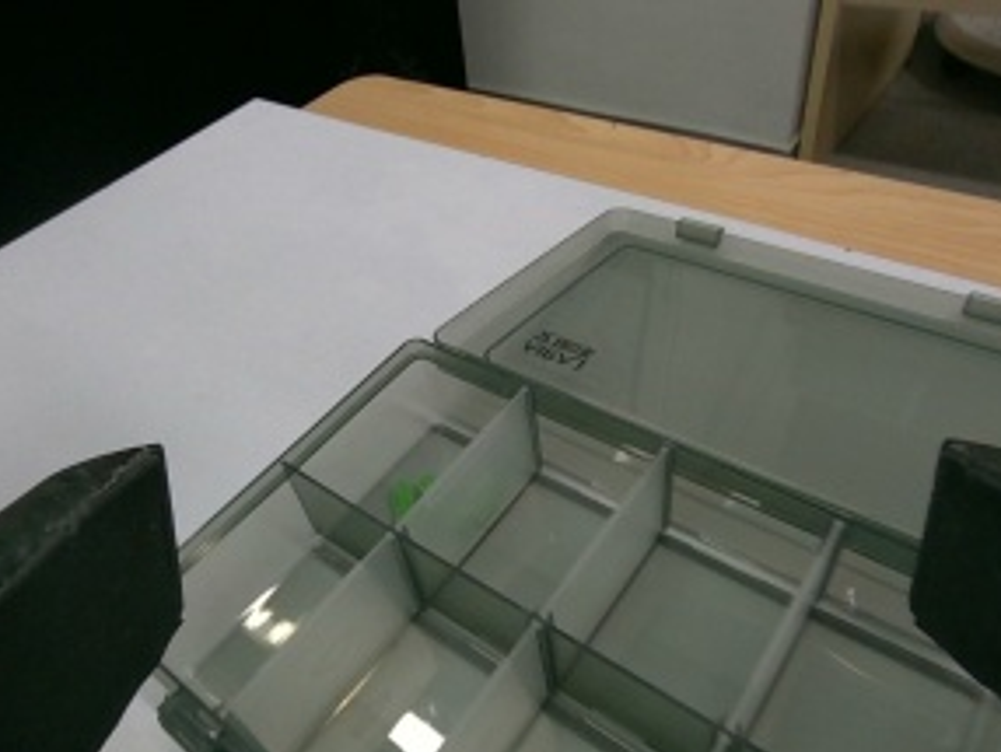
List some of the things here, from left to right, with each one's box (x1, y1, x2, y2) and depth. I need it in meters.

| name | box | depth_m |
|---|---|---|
| small green object | [388, 476, 434, 521] | 0.264 |
| white cabinet | [458, 0, 819, 150] | 1.318 |

